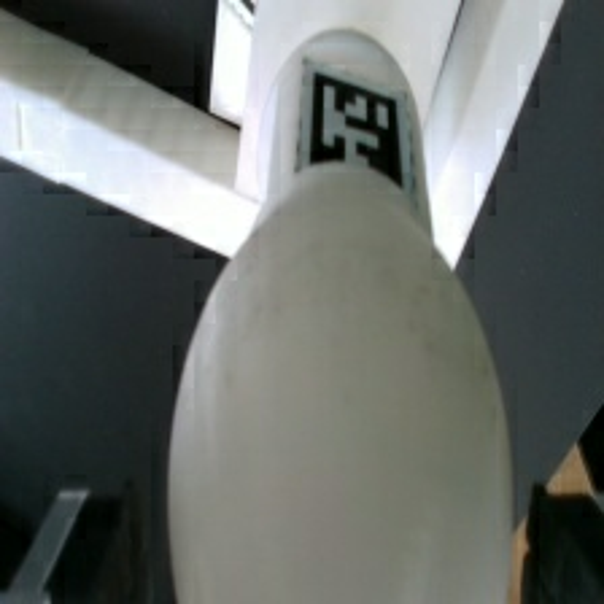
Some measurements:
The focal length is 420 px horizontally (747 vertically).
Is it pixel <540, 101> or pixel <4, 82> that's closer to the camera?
pixel <4, 82>
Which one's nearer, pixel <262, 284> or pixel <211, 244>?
pixel <262, 284>
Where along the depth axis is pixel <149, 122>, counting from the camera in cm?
18 centimeters
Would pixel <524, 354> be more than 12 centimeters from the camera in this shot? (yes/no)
yes
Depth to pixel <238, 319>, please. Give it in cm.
7 centimeters
